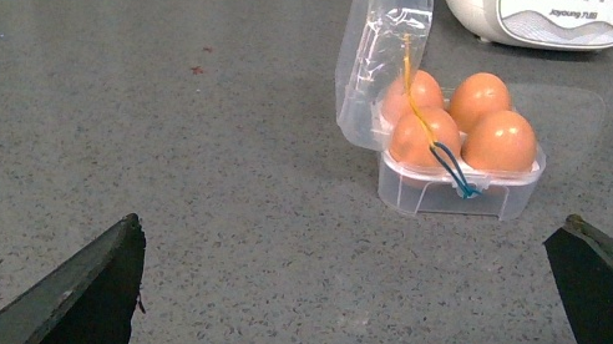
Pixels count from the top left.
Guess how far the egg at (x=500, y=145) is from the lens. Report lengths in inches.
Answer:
about 11.4 in
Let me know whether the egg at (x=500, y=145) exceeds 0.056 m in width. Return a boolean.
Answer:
false
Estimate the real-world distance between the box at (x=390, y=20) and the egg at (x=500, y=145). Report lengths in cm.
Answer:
about 10.7 cm
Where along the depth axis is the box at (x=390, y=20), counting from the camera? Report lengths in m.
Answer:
about 0.244 m
